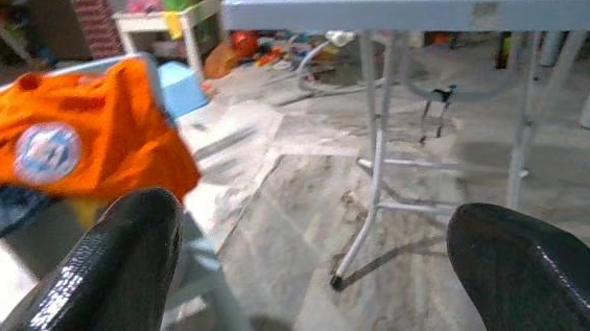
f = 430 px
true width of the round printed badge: 7.9 centimetres
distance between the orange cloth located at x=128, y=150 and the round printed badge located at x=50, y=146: 9.1 centimetres
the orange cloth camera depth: 56.0 centimetres
